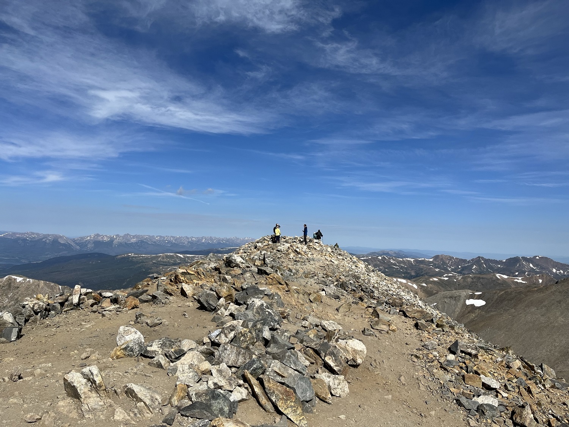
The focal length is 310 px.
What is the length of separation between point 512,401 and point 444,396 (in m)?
3.54

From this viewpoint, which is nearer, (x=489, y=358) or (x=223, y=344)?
(x=223, y=344)

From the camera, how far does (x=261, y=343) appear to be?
46.5ft

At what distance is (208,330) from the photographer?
52.4ft

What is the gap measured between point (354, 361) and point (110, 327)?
12.6 meters

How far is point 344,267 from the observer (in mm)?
36094

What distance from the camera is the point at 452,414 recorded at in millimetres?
13875

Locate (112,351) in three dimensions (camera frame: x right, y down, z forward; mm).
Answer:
(-6970, 5566, 12570)

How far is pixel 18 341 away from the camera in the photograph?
47.0 ft

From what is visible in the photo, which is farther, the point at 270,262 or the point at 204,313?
the point at 270,262

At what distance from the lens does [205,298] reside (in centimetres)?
1905

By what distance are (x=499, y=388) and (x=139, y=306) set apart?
2051 cm

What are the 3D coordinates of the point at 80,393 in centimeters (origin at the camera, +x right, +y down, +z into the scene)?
(-586, 517, 893)

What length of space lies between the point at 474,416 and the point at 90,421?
49.6 ft

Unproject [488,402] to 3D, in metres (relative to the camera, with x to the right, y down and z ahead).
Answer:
(9.54, 8.82, 14.52)

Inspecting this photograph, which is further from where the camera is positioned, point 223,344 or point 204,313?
point 204,313

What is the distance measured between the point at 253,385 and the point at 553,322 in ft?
263

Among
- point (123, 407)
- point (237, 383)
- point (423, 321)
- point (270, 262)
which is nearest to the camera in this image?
point (123, 407)

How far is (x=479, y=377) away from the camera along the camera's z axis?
16.2 metres

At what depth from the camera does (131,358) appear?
39.6 feet

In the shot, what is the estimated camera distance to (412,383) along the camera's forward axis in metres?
15.5

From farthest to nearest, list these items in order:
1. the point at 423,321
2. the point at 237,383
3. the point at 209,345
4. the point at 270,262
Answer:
the point at 270,262, the point at 423,321, the point at 209,345, the point at 237,383

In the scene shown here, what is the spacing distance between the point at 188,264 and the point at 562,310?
7949 cm
